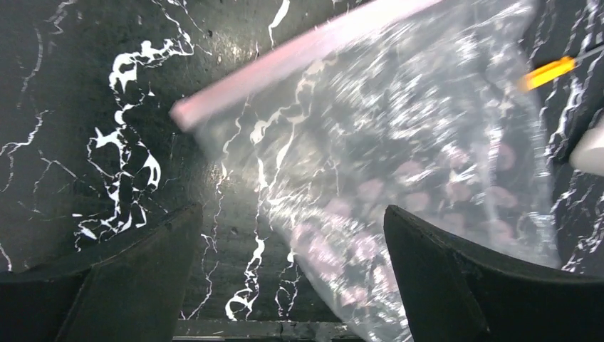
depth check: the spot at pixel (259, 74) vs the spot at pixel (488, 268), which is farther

spot at pixel (259, 74)

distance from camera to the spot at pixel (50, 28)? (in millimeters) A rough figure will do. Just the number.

198

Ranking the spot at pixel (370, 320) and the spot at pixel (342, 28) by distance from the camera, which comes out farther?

spot at pixel (370, 320)

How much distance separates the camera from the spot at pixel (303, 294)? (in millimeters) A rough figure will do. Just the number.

316

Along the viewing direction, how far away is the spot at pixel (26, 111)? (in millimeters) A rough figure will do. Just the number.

206

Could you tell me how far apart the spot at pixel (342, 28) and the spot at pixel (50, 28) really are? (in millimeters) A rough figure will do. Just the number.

208

